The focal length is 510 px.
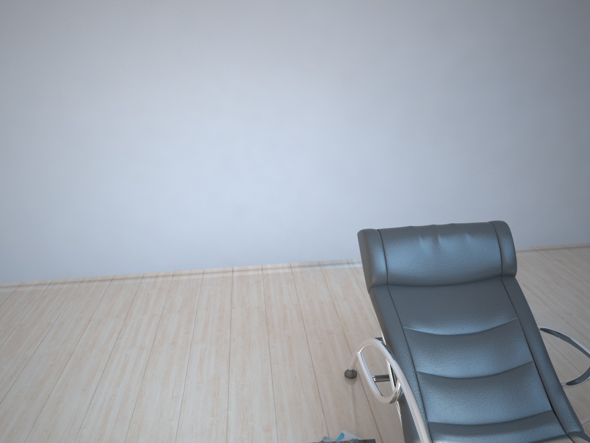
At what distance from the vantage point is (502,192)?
14.3 ft

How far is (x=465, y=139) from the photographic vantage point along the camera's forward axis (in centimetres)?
416

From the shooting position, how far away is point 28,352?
3.28 metres

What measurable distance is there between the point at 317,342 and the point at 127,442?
50.3 inches

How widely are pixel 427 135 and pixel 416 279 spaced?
2010 mm

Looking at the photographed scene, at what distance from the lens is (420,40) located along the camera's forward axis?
3866 mm

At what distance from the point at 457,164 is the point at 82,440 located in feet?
10.9

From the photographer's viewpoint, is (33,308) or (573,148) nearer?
(33,308)

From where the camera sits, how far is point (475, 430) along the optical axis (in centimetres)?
202

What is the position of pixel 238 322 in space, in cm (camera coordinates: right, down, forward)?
(-39, 70, 355)

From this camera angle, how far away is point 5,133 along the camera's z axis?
3.79 metres

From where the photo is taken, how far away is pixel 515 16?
3878mm

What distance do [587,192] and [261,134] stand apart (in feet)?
9.40

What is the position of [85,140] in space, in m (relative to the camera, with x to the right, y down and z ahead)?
(-1.58, -0.61, 3.87)

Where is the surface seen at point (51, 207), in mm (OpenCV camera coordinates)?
(-1910, -106, 4008)

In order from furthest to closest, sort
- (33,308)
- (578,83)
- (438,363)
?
(578,83) > (33,308) > (438,363)

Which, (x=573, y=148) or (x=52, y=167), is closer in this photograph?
(x=52, y=167)

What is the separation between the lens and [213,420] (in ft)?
8.64

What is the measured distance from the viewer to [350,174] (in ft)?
13.7

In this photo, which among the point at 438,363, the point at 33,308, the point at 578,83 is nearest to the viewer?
the point at 438,363

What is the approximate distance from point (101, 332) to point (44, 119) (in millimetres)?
1633

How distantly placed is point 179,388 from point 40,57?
253 cm
